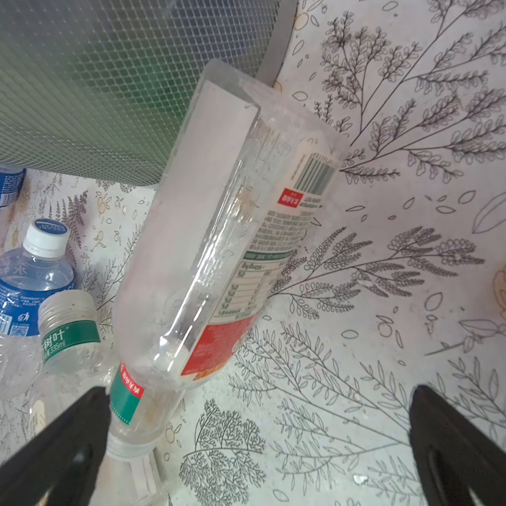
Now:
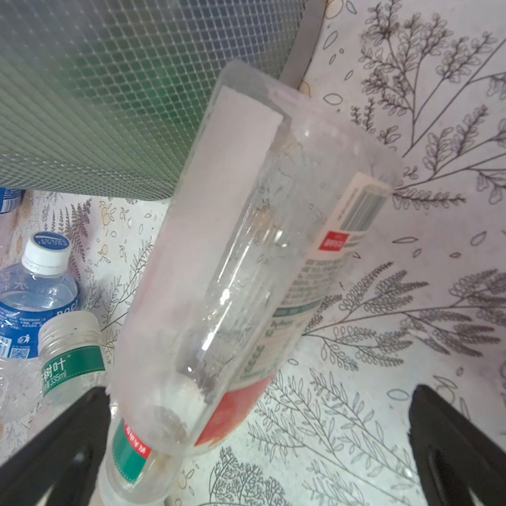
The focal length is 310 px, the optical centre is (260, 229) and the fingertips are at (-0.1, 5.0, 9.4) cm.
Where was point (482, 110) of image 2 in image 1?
[412, 102]
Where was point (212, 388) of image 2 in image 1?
[195, 327]
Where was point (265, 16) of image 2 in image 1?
[241, 26]
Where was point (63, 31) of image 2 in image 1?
[72, 35]
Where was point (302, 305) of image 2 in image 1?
[268, 253]
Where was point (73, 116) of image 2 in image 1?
[75, 101]
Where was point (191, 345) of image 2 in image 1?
[176, 297]
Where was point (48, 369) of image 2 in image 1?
[48, 339]
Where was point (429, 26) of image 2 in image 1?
[373, 37]
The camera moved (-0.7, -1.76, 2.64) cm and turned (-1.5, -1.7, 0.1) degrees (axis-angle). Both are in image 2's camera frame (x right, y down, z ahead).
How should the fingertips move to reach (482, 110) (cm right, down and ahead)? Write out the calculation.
Same point in image 1: (412, 102)
Lens distortion: small
Without the rotation = (412, 102) rotated by (1.5, 1.7, -0.1) degrees = (425, 90)
Shift in x = 425 − 482 = -57 px
Pixels from centre = 425 − 260 = 165 px
Depth = (focal length × move right − pixels from centre × move ahead) ÷ shift = (310 × (-0.7) − 165 × 2.64) ÷ (-57) = (-217 − 435.6) ÷ (-57) = -652.6 ÷ (-57) = 11.4 cm
Right of the camera ≈ 8.2 cm
Down from the camera ≈ -4.2 cm
From the fingertips = (right, down, depth) − fingertips = (8.2, -4.2, 11.4) − (-0.1, 5.0, 9.4) = (8.3, -9.2, 2.0) cm
Would closing now pinch that exact spot? no
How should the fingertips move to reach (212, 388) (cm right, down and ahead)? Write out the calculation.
Same point in image 1: (195, 327)
Lens distortion: small
Without the rotation = (195, 327) rotated by (1.5, 1.7, -0.1) degrees = (205, 318)
Shift in y = 318 − 388 = -70 px
Pixels from centre = 318 − 229 = 89 px
Depth = (focal length × move down − pixels from centre × move ahead) ÷ shift = (310 × (-1.76) − 89 × 2.64) ÷ (-70) = (-545.6 − 234.96) ÷ (-70) = -780.56 ÷ (-70) = 11.2 cm
Right of the camera ≈ -1.7 cm
Down from the camera ≈ 5.4 cm
From the fingertips = (right, down, depth) − fingertips = (-1.7, 5.4, 11.2) − (-0.1, 5.0, 9.4) = (-1.6, 0.4, 1.8) cm
Would closing now pinch that exact spot? maybe
